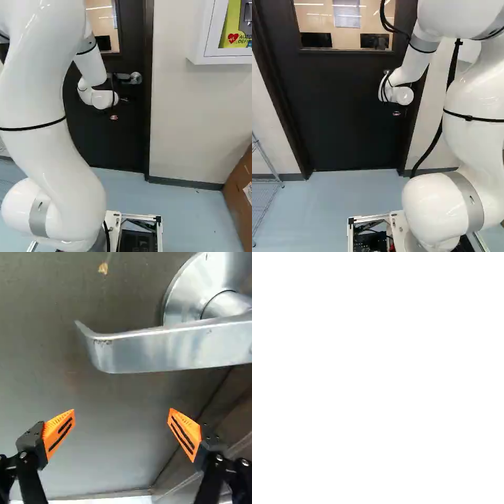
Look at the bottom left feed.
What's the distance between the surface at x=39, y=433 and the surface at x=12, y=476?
38 mm.
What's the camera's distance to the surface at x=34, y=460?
95 mm.
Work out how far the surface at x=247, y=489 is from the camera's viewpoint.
81 mm.
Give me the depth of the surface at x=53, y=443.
126 mm.
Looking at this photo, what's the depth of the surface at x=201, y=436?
123 mm.
